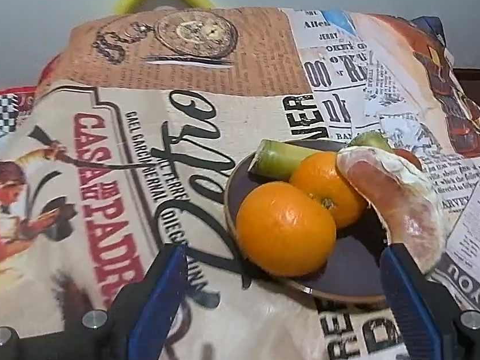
Question: How much is the width of the peeled grapefruit wedge, in meters? Digits only.
Answer: 0.045

Question: What is the distance between the camera and the newspaper-print cloth at (136,132), in meters? Digits only.
Answer: 0.359

Question: I want to know how far the peeled grapefruit wedge is from the camera. (in meters) Digits only.
Answer: 0.235

